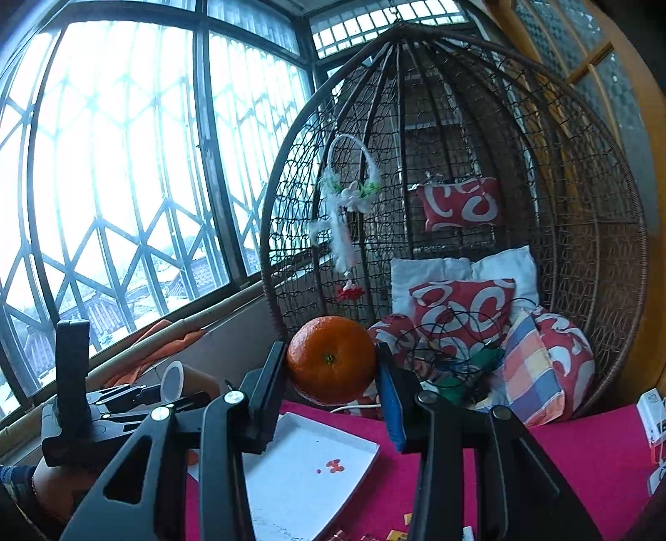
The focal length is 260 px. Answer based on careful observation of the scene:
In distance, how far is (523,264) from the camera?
698mm

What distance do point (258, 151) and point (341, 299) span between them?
2.779ft

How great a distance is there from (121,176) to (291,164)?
56.1cm

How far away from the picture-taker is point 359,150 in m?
0.781

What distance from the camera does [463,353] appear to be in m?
0.728

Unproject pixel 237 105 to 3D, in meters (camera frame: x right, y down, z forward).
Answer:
(-0.439, -0.834, 0.947)

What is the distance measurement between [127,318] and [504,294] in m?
1.203

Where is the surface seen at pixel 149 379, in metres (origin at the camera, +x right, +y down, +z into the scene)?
(-0.430, 0.233, 0.464)

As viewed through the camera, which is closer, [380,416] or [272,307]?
[380,416]

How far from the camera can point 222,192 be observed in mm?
779

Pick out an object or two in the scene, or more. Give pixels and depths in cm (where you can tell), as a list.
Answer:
- table [583,450]
- tray [308,470]: 42.5 cm
- tape roll [175,381]: 21.5 cm

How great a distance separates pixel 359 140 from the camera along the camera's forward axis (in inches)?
21.09

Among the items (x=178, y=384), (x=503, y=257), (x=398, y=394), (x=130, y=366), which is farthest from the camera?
(x=503, y=257)

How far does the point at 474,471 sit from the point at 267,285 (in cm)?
63.1

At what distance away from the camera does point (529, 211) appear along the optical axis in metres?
0.896

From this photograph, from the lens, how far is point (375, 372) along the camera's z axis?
0.345ft

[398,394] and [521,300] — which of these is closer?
[398,394]

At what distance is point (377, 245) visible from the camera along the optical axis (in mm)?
971
